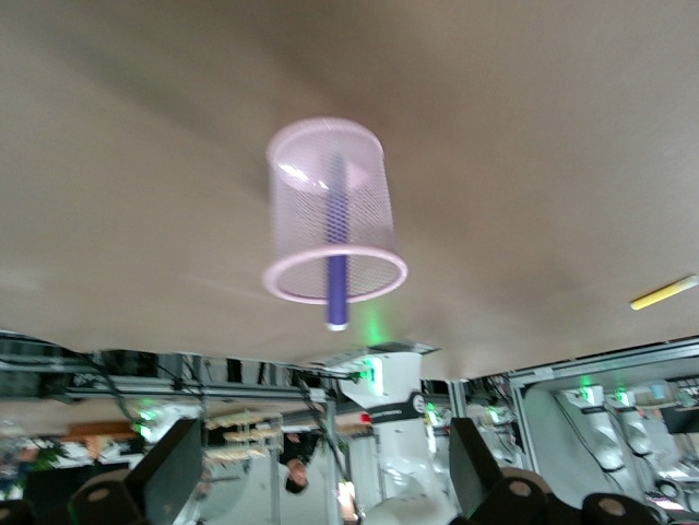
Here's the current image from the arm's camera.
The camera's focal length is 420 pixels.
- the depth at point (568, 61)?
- 244 mm
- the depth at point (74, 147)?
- 270 mm
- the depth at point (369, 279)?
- 286 mm
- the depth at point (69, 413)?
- 1500 mm
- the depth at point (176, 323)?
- 629 mm
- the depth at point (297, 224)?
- 250 mm
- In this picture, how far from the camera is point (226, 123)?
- 265 mm
